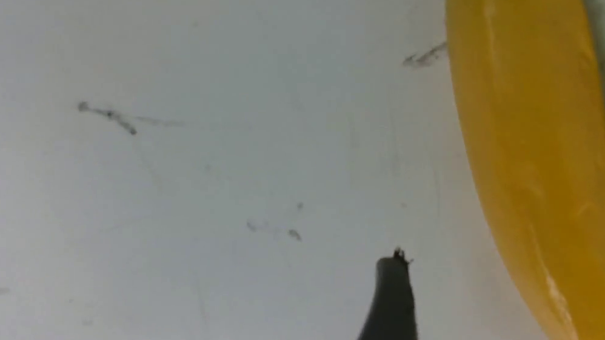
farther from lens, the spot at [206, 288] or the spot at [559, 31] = The spot at [206, 288]
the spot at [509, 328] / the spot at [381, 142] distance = 0.080 m
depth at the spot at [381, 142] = 0.163 m
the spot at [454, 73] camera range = 0.147 m
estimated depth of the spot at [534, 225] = 0.143 m
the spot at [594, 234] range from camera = 0.141 m
